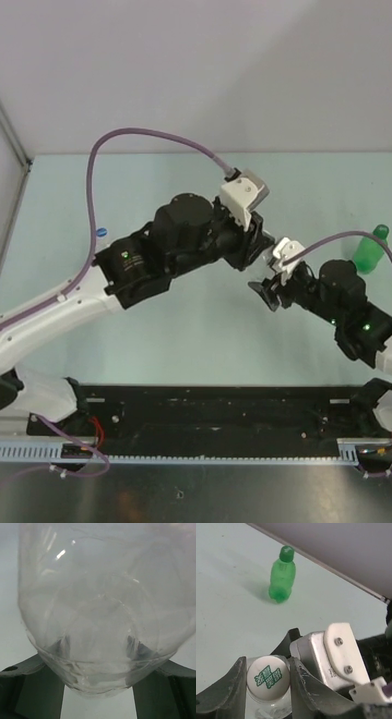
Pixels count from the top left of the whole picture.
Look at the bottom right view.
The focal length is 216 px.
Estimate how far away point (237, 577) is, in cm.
61.6
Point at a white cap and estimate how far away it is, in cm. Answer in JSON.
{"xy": [266, 680], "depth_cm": 14.0}
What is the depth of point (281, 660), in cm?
14.3
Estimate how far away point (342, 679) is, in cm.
14.1
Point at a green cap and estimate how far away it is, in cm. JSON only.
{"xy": [285, 553], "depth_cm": 45.3}
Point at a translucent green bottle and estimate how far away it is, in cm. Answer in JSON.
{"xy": [282, 576], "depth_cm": 50.8}
